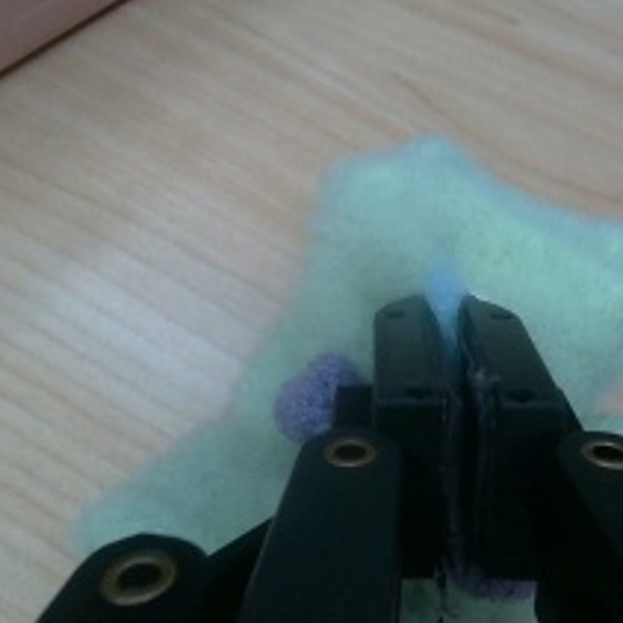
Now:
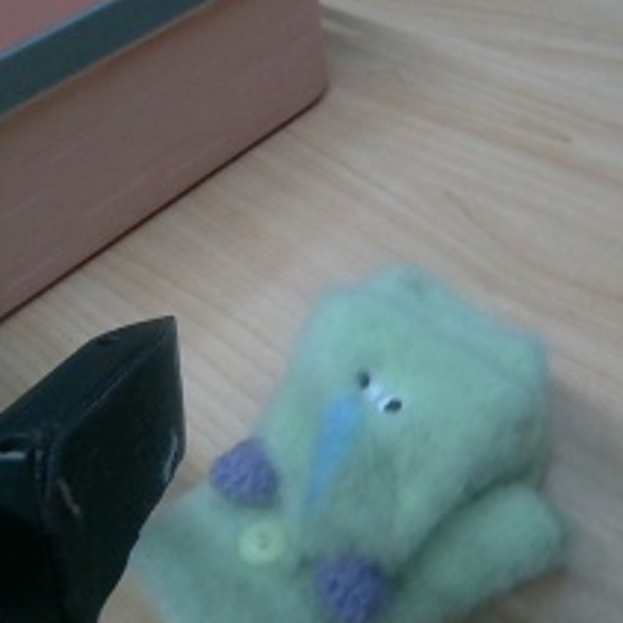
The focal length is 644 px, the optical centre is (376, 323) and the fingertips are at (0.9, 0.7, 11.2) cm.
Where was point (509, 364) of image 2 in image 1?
[620, 259]
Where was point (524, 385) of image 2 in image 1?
out of view
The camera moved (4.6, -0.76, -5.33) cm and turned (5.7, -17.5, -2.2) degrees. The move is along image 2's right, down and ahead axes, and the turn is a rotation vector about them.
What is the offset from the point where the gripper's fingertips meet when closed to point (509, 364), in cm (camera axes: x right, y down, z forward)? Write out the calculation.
Match in image 1: (620, 259)
Lens distortion: small
With the camera's turn undone = (620, 259) rotated by (-5.7, 17.5, 2.2) degrees = (883, 333)
Shift in x = 883 - 509 = 374 px
Pixels from centre = 883 - 376 = 507 px
Depth = (focal length * move right - pixels from centre * move ahead) / shift = (644 * 4.6 - 507 * (-5.33)) / 374 = (2962.4 - (-2702.31)) / 374 = 5664.71 / 374 = 15.1 cm
Right of the camera = (x - centre x) * depth / focal length = (509 - 376) * 15.1 / 644 = 3.1 cm
Down from the camera = (y - centre y) * depth / focal length = (364 - 323) * 15.1 / 644 = 1.0 cm
From the fingertips = (right, down, depth) - fingertips = (3.1, 1.0, 15.1) - (0.9, 0.7, 11.2) = (2.2, 0.3, 3.9) cm
If I closed now, would that point be between the fingertips? no
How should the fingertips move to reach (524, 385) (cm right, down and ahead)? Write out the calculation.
Match in image 1: out of view, so can't triangulate
Depth ≈ 14.9 cm
Right of the camera = (x - centre x) * depth / focal length = (524 - 376) * 14.9 / 644 = 3.4 cm
Down from the camera = (y - centre y) * depth / focal length = (385 - 323) * 14.9 / 644 = 1.4 cm
From the fingertips = (right, down, depth) - fingertips = (3.4, 1.4, 14.9) - (0.9, 0.7, 11.2) = (2.5, 0.7, 3.7) cm
If I closed now, would that point be between the fingertips? no
